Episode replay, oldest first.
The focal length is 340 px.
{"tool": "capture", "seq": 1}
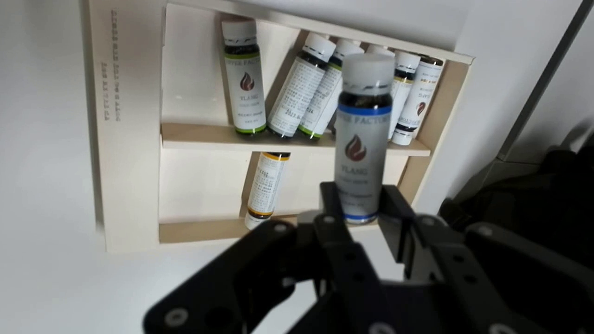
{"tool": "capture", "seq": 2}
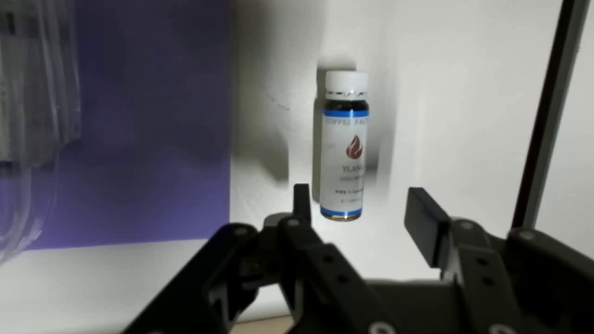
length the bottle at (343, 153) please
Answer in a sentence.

The span of the bottle at (343, 153) along its longest direction is 80 mm.

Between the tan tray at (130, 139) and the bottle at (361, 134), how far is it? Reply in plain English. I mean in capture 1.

Straight-line distance, the bottle at (361, 134) to the tan tray at (130, 139): 152 mm.

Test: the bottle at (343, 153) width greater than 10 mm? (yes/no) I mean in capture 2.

yes

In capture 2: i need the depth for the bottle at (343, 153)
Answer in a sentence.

The camera's distance to the bottle at (343, 153) comes out to 178 mm.

